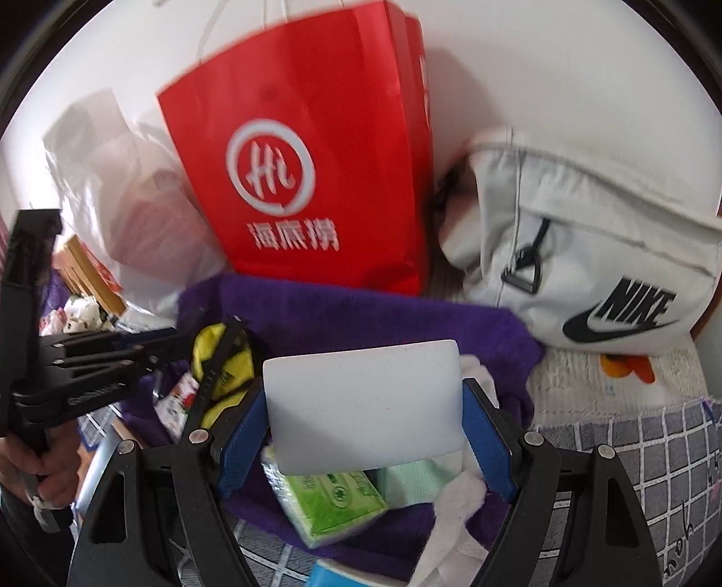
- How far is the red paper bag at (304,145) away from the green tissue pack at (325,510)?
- 0.235 metres
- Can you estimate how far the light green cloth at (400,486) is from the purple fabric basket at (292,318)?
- 0.187 metres
